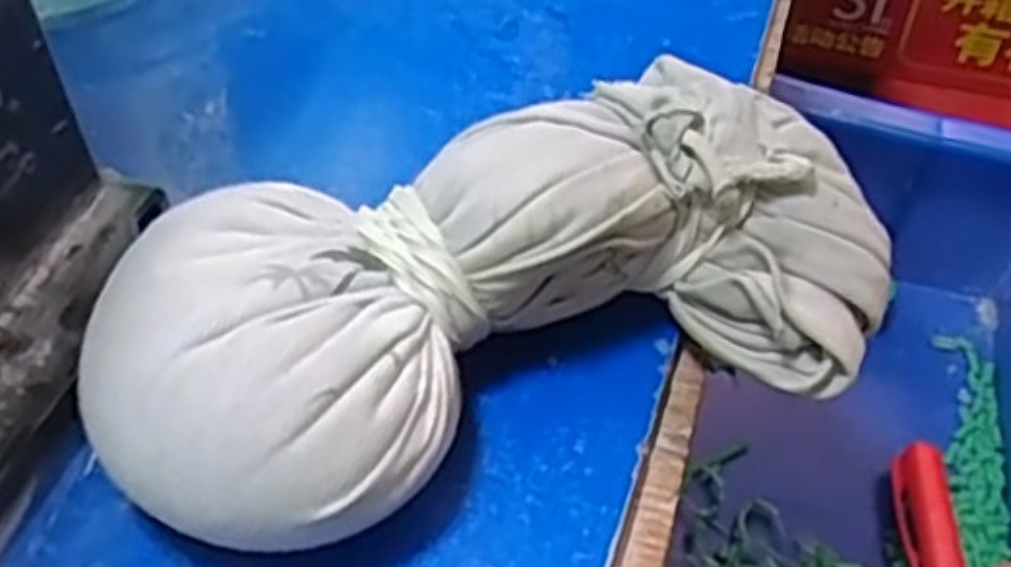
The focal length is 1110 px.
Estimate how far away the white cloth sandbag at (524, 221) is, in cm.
19.4
